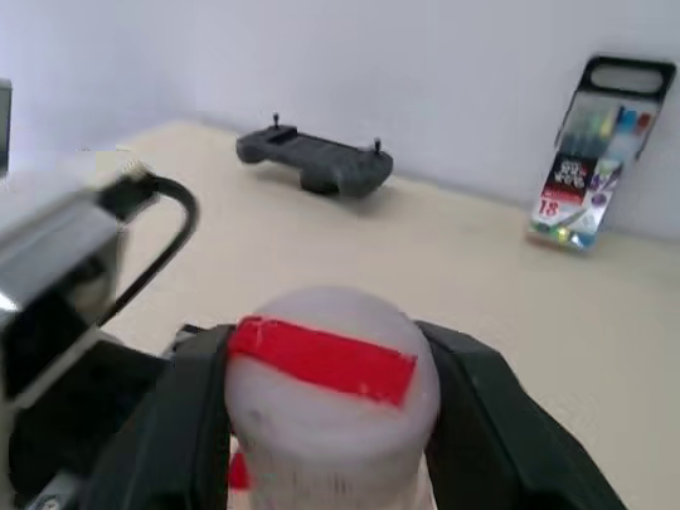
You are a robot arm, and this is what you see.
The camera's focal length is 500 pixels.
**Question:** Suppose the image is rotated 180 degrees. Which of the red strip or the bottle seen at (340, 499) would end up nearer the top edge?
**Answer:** The bottle.

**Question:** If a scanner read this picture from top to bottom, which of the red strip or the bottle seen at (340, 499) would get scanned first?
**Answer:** The red strip.

